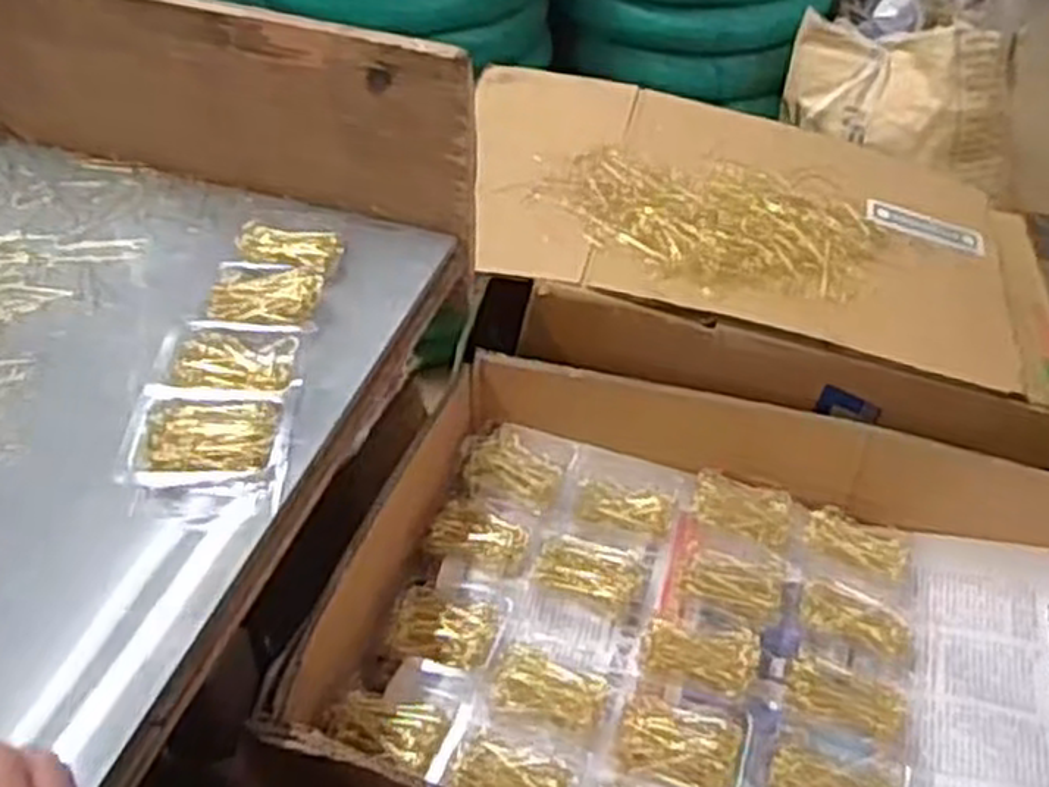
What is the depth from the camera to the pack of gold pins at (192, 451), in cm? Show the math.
Edges: (122, 450), (287, 449)
Actual span parallel to the image plane ≈ 9.6 cm
Span in the image = √((287 − 122)² + (450 − 449)²) = 165 px
Focal length ≈ 1050 px
Distance from the camera = focal length × actual span / span in the image = 1050 × 9.6 / 165 = 61.1 cm
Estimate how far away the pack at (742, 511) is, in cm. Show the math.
Edges: (691, 498), (790, 526)
Actual span parallel to the image plane ≈ 7.4 cm
Span in the image = √((790 − 691)² + (526 − 498)²) = 103 px
Distance from the camera = focal length × actual span / span in the image = 1050 × 7.4 / 103 = 75.4 cm
